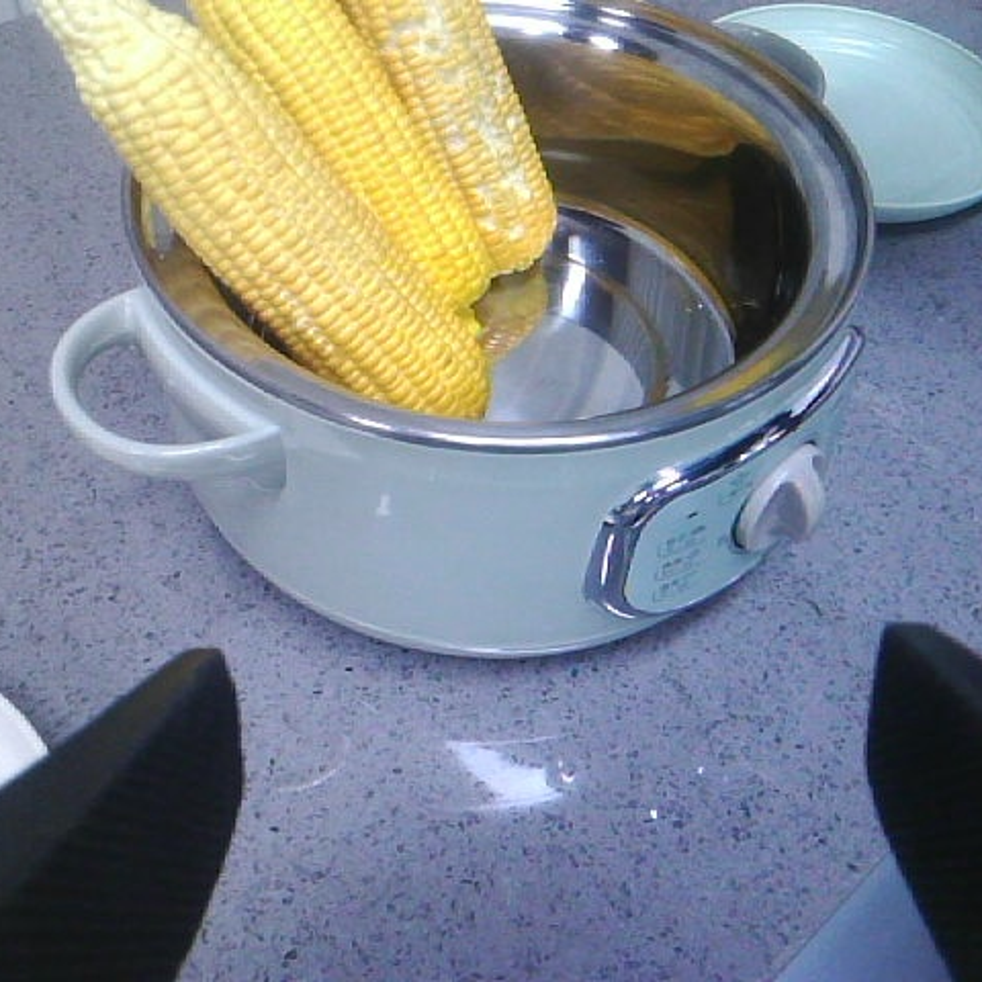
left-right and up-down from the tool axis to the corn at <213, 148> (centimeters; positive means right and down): [-9.1, -4.6]
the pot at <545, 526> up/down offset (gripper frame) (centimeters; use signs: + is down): 5.3
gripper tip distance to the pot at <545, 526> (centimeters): 16.4
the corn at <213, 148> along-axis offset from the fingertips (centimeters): 19.1
